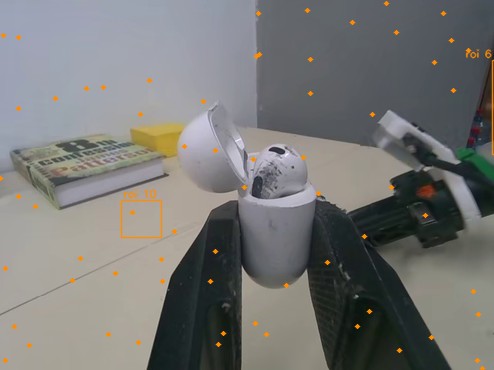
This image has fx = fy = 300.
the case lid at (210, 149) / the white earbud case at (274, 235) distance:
1 inch
